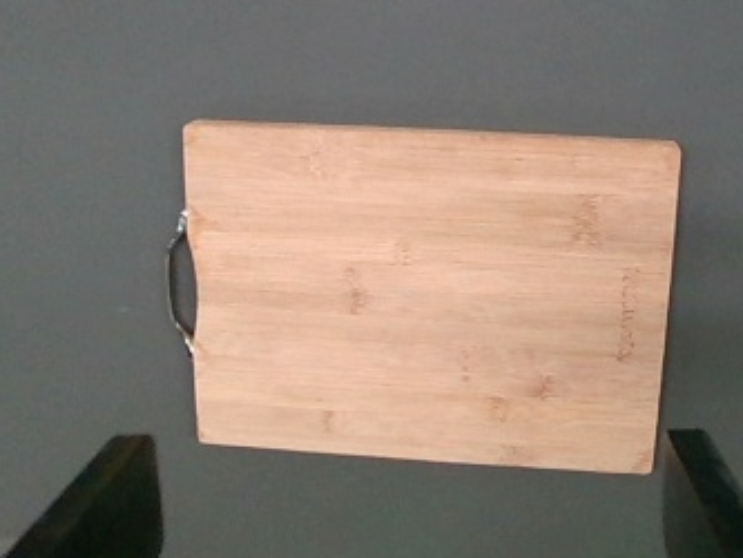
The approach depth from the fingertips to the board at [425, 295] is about 42.5cm.
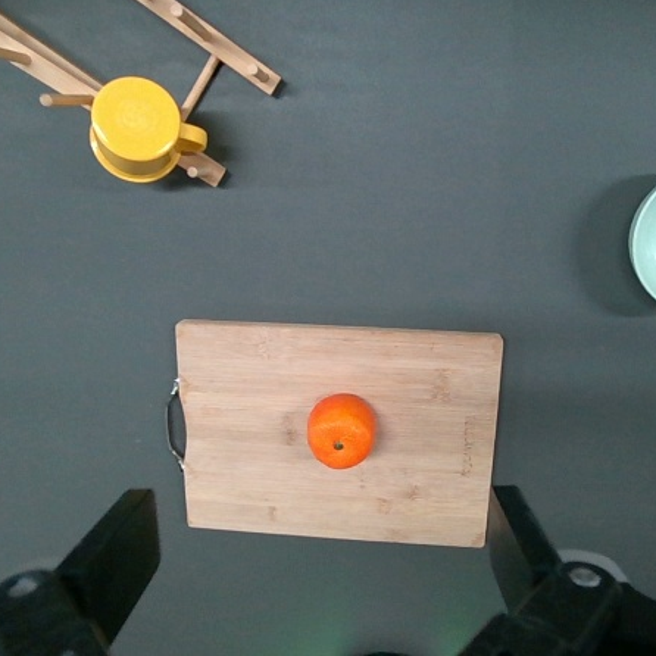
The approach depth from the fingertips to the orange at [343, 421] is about 37.0cm.
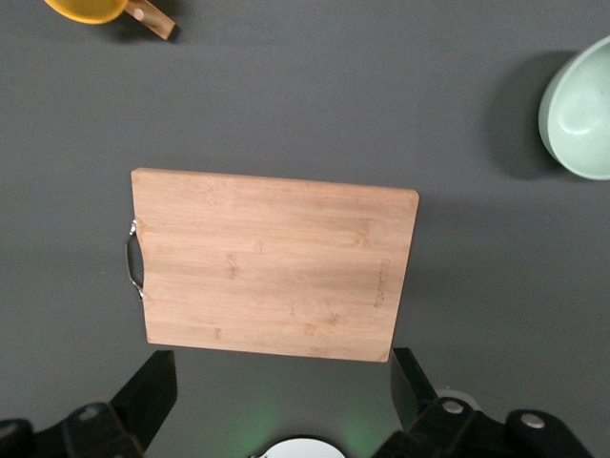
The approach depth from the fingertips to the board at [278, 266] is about 29.4cm.
